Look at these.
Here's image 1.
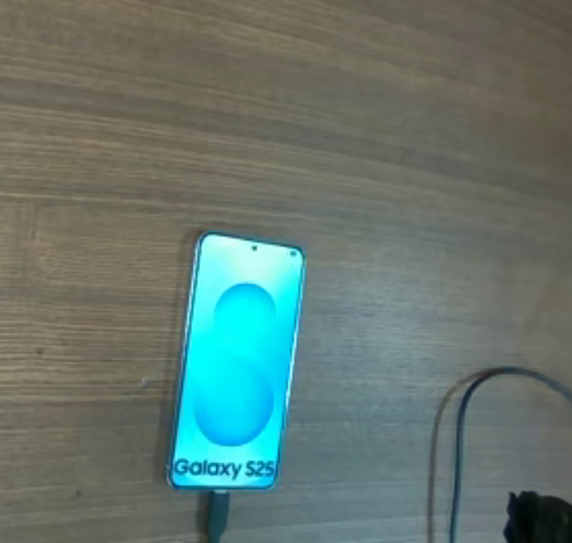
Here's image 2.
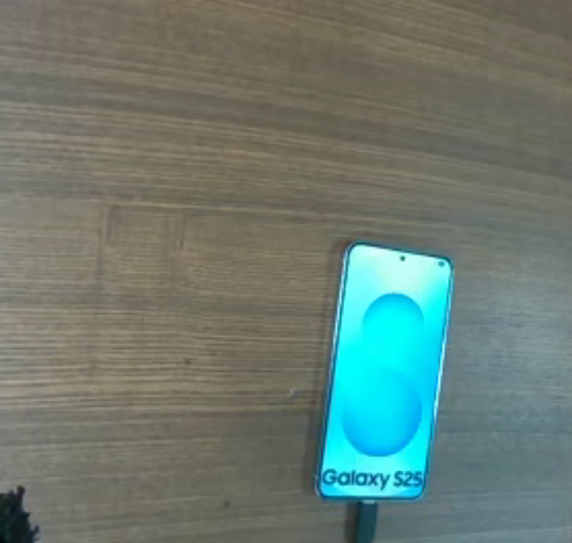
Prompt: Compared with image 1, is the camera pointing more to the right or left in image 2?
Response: left

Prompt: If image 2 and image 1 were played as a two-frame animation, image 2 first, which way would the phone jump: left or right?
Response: left

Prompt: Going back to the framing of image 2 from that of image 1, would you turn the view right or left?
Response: left

